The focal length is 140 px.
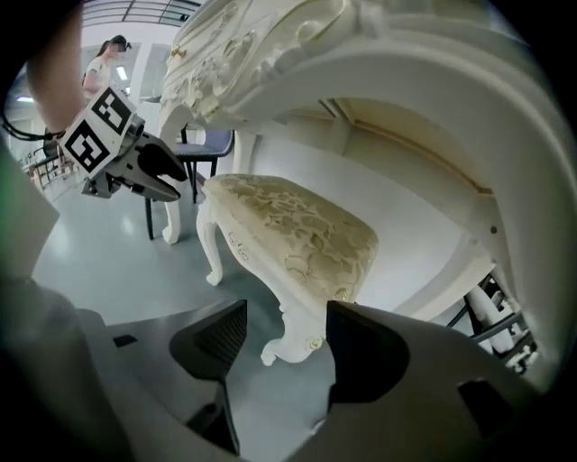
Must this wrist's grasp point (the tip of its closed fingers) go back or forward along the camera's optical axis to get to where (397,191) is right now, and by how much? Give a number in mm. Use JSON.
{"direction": "forward", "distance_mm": 227}

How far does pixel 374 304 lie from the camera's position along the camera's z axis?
1.412ft

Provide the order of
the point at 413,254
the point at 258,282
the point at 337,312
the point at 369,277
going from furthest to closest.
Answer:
the point at 258,282, the point at 369,277, the point at 413,254, the point at 337,312

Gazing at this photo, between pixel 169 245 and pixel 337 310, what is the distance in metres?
0.753

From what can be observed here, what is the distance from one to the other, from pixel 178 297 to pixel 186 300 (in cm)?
3.3

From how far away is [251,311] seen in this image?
0.444 m

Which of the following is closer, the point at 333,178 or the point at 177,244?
the point at 333,178

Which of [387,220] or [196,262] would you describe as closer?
[387,220]

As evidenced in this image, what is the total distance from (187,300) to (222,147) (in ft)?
2.319

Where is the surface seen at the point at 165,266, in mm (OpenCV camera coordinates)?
(-514, 138, 450)

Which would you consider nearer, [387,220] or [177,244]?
[387,220]

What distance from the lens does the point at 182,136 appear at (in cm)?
62.2

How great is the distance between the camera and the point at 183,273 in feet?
1.522

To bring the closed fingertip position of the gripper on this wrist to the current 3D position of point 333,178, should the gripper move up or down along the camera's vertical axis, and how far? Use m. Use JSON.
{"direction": "up", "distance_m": 0.248}

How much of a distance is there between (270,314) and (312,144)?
0.620 m

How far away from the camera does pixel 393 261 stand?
1.233 ft

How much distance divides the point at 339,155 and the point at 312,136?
11.3 centimetres

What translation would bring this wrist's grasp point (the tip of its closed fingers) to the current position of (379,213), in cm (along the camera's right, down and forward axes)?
(29.9, -11.9, 28.2)

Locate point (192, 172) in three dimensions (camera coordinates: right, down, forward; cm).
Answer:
(-65.7, -42.0, 78.0)

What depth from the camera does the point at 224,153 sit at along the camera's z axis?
57.9 centimetres

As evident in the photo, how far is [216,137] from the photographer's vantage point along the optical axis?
594 mm

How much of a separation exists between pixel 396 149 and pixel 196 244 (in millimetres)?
855

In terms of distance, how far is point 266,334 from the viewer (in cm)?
39.6

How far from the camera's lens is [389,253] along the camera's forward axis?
1.257ft

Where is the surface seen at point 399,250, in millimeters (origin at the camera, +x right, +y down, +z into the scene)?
(357, 53, 362)

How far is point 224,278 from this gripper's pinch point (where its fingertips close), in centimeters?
50.0

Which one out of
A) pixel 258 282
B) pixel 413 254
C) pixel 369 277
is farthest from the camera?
pixel 258 282
